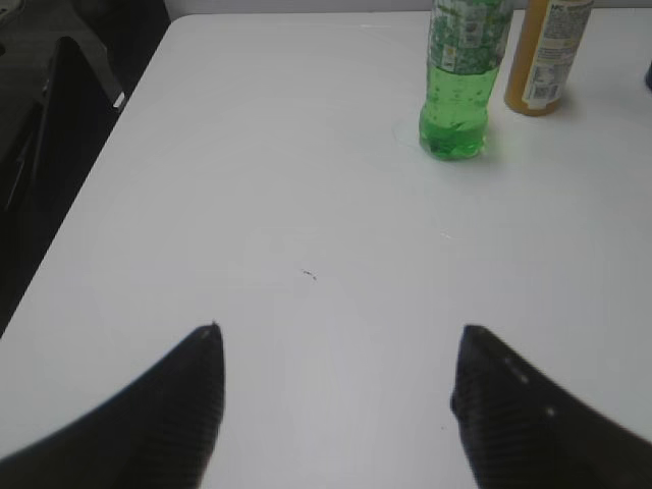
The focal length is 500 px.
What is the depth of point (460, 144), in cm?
45.1
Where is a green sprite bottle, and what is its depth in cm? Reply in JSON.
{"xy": [470, 30], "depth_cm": 36.5}
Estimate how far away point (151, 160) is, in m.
0.50
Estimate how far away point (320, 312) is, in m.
0.38
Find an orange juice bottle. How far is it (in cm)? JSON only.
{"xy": [553, 22], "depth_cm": 42.5}
